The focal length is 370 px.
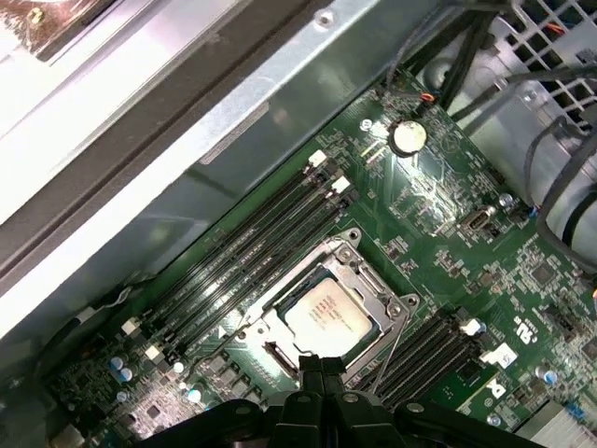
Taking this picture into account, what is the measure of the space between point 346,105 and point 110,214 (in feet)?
0.591

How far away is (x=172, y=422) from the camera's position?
23.1 centimetres

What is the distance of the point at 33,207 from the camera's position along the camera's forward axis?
81 mm

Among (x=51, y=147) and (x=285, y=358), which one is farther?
(x=51, y=147)

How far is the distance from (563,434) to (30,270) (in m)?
0.291

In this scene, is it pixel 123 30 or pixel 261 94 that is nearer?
pixel 261 94

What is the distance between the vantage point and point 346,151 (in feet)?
0.763

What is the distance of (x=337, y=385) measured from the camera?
0.124 metres

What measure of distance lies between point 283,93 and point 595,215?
0.792ft

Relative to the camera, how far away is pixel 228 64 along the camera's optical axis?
82mm

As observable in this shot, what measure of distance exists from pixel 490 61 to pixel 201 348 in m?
0.272

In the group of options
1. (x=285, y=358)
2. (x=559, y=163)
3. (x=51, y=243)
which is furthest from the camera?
(x=559, y=163)

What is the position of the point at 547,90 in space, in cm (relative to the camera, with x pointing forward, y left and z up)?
(23.8, -16.3, 9.1)

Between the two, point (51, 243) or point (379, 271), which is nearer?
point (51, 243)

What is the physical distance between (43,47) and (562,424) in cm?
41.7

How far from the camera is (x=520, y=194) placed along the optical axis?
234mm

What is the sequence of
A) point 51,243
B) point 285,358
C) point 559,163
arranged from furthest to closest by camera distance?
point 559,163 > point 285,358 > point 51,243

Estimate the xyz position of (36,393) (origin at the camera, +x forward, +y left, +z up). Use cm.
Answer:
(18.9, 13.6, -8.5)

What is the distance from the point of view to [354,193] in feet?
0.702

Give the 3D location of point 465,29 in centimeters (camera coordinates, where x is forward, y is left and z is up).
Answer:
(24.6, -11.3, 13.4)

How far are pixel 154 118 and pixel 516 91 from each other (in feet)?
0.830

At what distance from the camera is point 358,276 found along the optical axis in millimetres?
227

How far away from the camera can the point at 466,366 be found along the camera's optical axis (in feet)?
0.730
